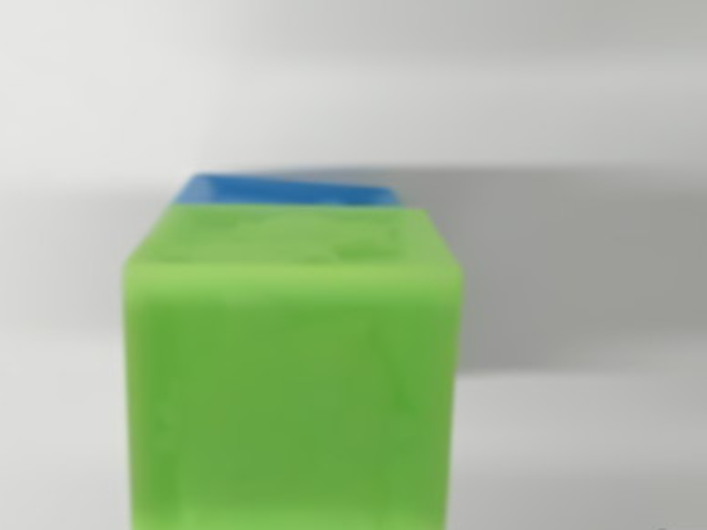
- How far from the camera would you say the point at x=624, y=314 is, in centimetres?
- 25.6 cm
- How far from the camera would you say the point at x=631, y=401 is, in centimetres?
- 26.3 cm
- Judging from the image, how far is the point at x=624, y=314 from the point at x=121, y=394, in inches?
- 5.5 in
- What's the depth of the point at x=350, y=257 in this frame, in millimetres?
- 152 mm
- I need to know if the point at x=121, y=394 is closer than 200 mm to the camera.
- no
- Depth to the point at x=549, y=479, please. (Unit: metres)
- 0.267 m
